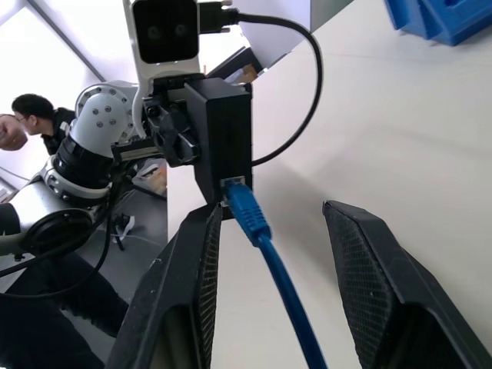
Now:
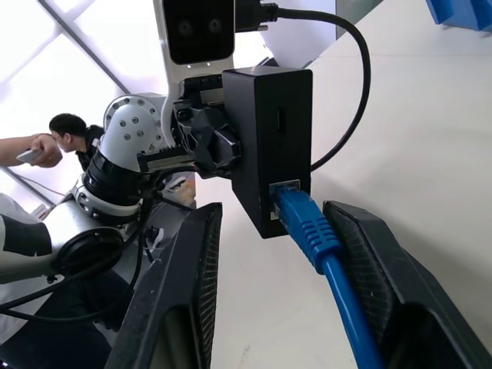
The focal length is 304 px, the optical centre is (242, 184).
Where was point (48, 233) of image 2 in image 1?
[15, 213]
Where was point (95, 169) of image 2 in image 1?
[66, 153]
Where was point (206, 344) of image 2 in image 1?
on the gripper
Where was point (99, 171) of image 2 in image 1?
[70, 154]
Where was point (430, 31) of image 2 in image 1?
[388, 36]
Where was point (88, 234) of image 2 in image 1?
[58, 214]
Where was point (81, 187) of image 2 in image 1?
[51, 169]
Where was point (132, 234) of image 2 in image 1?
[101, 216]
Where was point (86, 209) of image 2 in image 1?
[56, 191]
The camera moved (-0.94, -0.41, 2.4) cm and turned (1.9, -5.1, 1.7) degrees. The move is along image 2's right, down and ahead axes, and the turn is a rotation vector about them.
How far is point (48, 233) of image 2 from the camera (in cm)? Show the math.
In image 1: (15, 213)
Lens distortion: small
With the camera's turn undone = (15, 213) rotated by (-1.9, 5.1, -1.7) degrees = (55, 227)
Parallax in x = 55 − 48 = 7 px, too small to triangulate
Depth ≈ 28.4 cm
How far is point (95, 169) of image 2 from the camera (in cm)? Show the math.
In image 1: (66, 153)
Lens distortion: small
With the camera's turn undone = (66, 153) rotated by (-1.9, 5.1, -1.7) degrees = (100, 169)
Parallax in x = 100 − 95 = 5 px, too small to triangulate
Depth ≈ 28.1 cm
